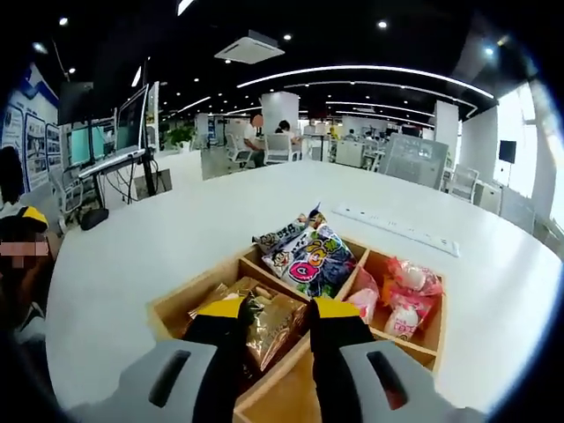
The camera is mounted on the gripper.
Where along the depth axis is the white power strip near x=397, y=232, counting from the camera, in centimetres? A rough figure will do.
About 31 cm.

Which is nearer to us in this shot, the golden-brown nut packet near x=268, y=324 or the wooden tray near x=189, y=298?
The golden-brown nut packet, I think.

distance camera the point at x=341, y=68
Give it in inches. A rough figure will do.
Approximately 113 in.

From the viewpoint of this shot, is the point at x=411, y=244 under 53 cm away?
yes

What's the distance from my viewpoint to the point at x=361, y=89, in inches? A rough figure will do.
Maybe 166 in.

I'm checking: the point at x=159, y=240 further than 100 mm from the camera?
yes

